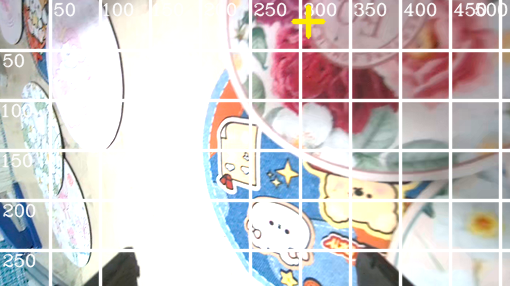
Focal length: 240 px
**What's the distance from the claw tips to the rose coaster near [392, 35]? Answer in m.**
Roughly 0.117 meters

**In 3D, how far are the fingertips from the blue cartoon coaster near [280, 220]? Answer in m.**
Roughly 0.077 meters

